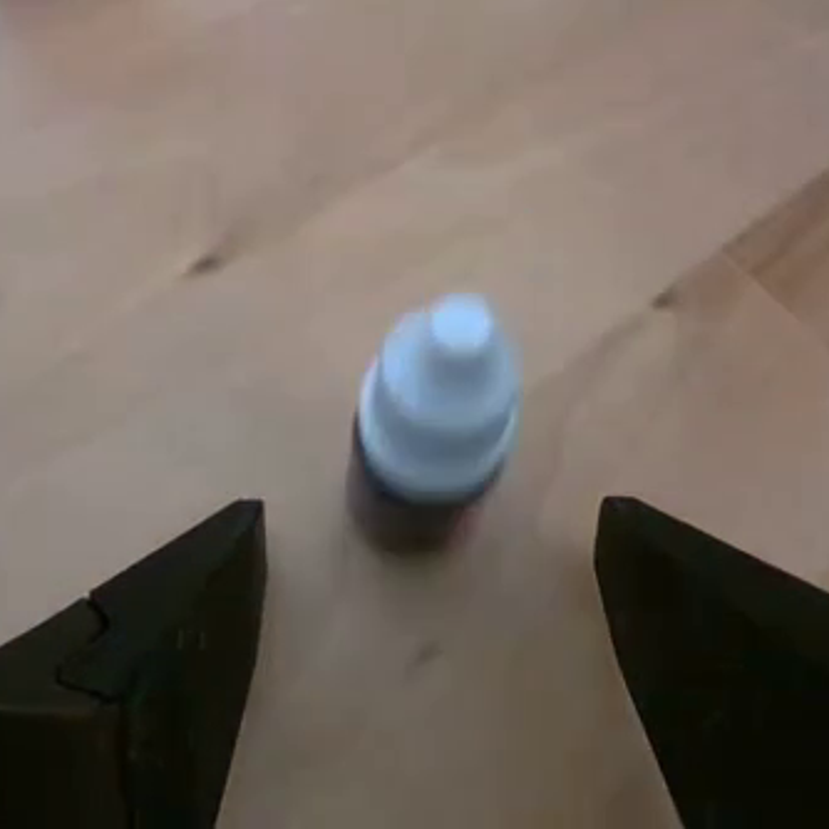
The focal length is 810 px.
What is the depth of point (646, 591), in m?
0.08
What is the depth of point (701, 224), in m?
0.14
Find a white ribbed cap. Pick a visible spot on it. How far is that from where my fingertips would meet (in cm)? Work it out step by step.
Where the fingertips would meet: pixel (407, 531), depth ≈ 11.0 cm
White ribbed cap: pixel (438, 395), depth ≈ 9.2 cm
Ahead = object depth - fingertip depth = 9.2 - 11.0 = -1.8 cm
Right of the fingertips ≈ 0.2 cm
Down from the fingertips ≈ -1.8 cm
Total distance = sqrt(ahead^2 + right^2 + down^2) = sqrt((-1.8)^2 + 0.2^2 + (-1.8)^2) = 2.6 cm
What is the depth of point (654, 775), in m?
0.08
